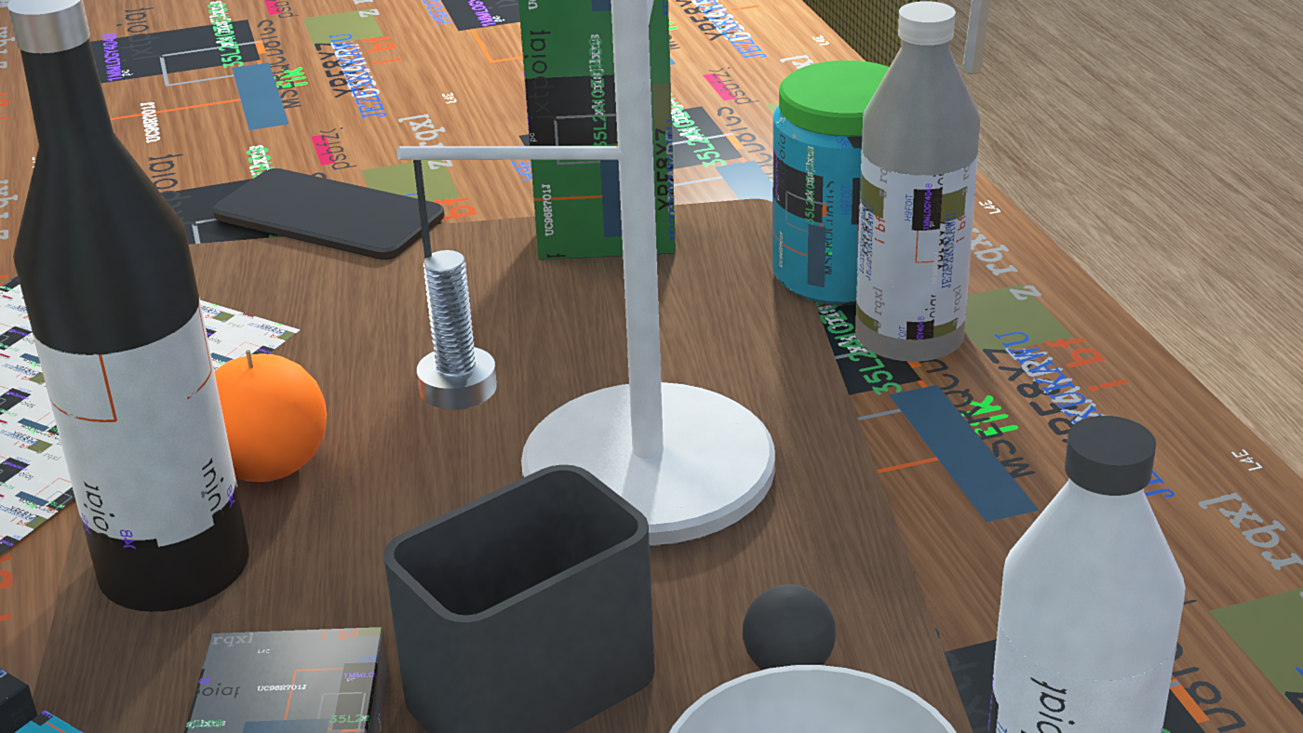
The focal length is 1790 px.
**Find the real distance, not the image one, between the phone at [328, 213] and point [468, 652]. Report lengths in meters. Round it. Digits only.**
0.53

**Compute the depth of the ball at [788, 628] in camera coordinates. Report lengths in meters. Round it. Digits only.**
0.80

**Does the bolt at [454, 352] or the bottle at [1090, 598] sit farther from the camera?**
bolt

**How far off is the bolt at [454, 352] from the bottle at [1090, 598] (meters)? Round it. Digits only.**
0.35

**Tell me how far it is between the ball at [788, 628] and point [116, 438]. Report lengths in meters. Round it. Digits only.**
0.32

**How far from point [201, 242] is point [785, 517] (meters)? Round it. Digits only.**
0.49

